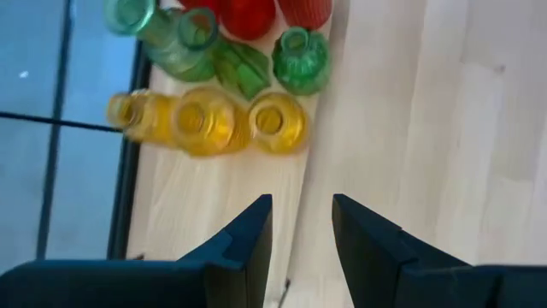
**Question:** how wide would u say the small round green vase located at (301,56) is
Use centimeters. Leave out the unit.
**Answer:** 5.9

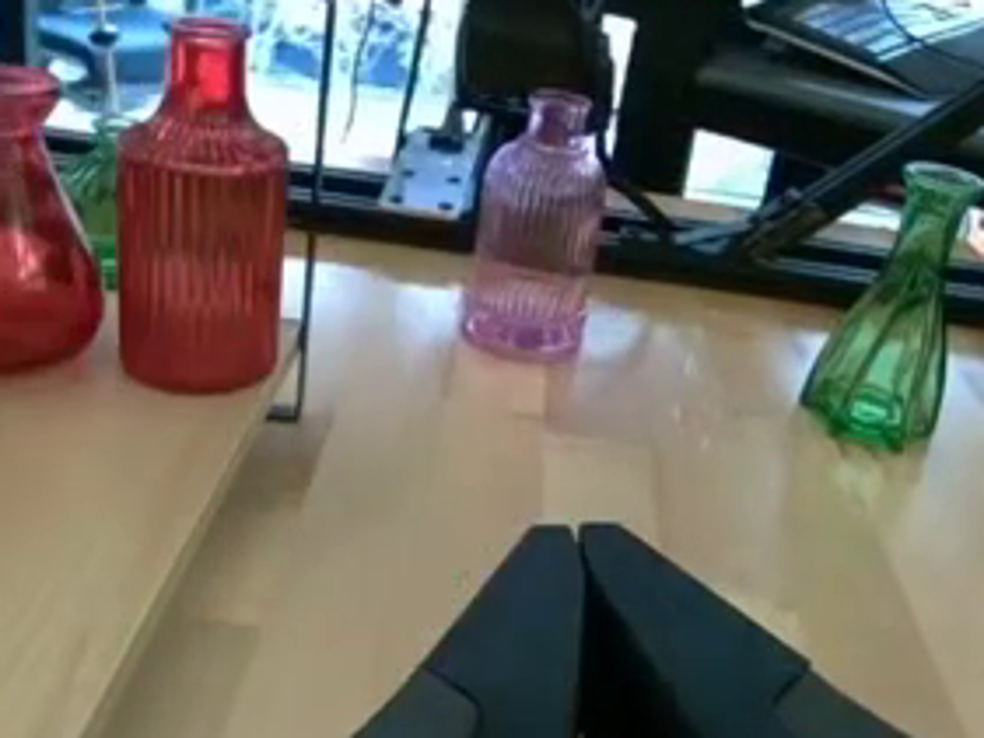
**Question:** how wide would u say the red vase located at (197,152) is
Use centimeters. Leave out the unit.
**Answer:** 5.6

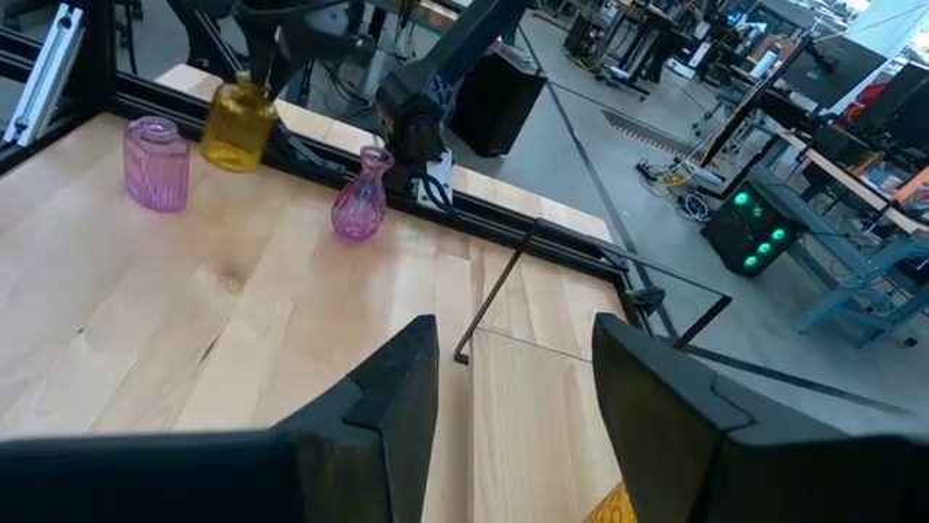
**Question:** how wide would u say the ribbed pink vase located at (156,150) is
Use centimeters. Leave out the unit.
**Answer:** 6.0

